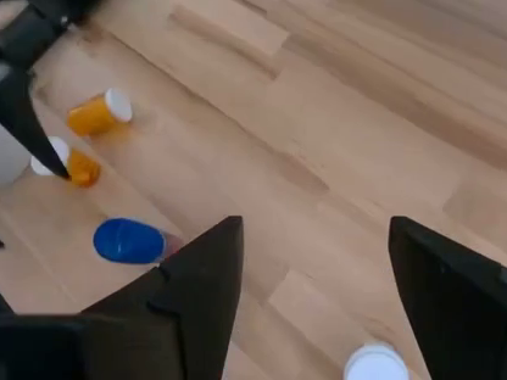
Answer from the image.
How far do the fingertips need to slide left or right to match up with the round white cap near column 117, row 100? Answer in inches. left 8.5
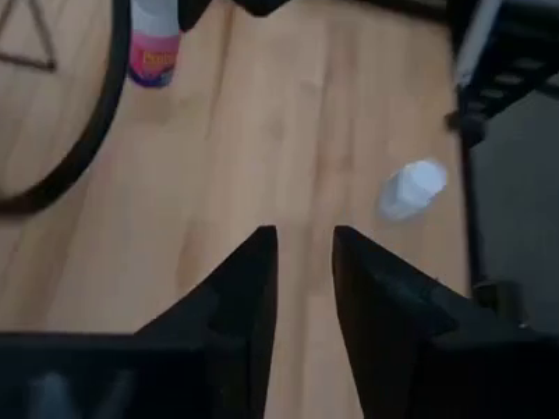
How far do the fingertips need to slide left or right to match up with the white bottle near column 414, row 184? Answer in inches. right 5.6
